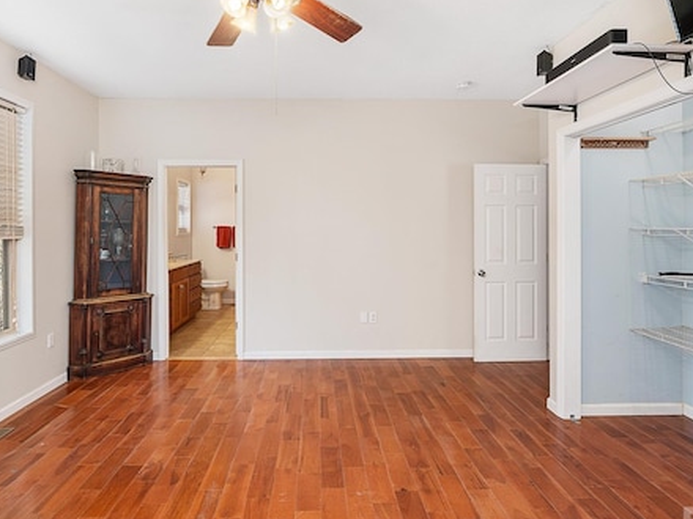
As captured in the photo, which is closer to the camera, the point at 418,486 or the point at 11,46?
the point at 418,486

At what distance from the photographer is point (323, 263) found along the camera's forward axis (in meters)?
4.38

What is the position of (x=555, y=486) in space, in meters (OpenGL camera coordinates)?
(1.11, -1.20, -2.34)

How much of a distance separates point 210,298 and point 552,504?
19.2 feet

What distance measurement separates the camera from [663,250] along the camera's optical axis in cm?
312

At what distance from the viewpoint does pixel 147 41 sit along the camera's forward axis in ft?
9.23

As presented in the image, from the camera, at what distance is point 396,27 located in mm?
2615

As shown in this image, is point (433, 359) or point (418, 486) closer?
point (418, 486)

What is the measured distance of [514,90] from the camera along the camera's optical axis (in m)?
3.94

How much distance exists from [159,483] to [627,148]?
12.3 feet

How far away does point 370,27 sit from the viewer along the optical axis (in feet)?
8.58

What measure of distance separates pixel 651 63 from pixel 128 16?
3018 mm

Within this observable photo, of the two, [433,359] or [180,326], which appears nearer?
[433,359]

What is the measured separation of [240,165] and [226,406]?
232cm

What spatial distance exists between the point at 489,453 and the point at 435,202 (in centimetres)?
248

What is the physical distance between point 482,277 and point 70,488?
364cm

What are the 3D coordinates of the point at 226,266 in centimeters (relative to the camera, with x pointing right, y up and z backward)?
(-214, -8, -734)

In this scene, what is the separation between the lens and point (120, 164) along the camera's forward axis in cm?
413

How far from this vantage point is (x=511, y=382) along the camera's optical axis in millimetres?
3807

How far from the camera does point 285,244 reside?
4347 mm

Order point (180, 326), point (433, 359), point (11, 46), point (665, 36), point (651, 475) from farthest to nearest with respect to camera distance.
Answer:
point (180, 326)
point (433, 359)
point (11, 46)
point (651, 475)
point (665, 36)

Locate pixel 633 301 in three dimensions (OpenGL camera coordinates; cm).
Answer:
(215, -29, -315)

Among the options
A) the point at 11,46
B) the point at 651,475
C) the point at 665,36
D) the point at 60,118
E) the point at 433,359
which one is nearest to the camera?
the point at 665,36
